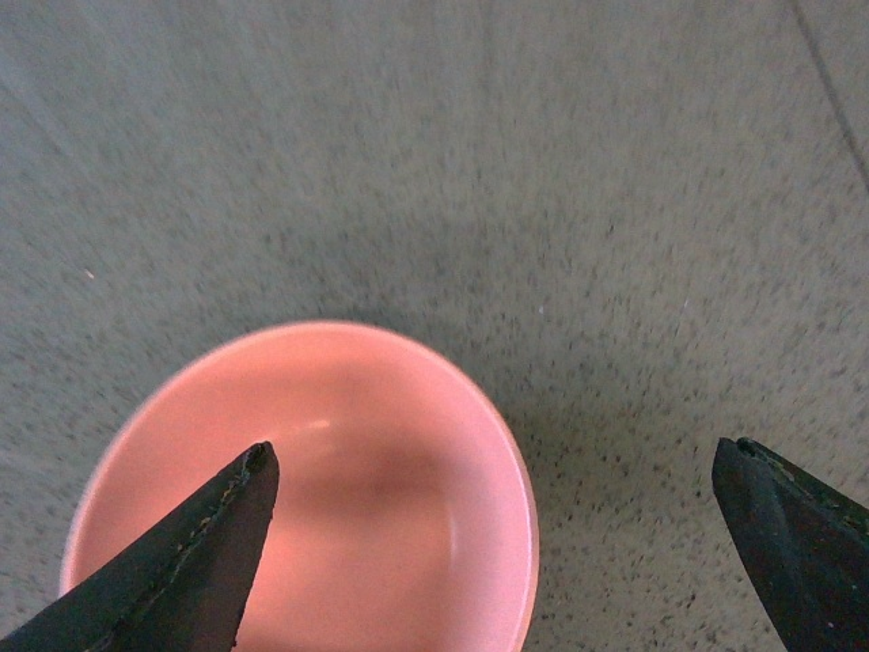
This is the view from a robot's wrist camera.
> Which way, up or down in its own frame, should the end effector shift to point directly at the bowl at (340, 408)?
Shift down.
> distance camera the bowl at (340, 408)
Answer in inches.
8.0 inches from the camera.
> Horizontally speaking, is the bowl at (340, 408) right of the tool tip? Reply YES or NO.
NO
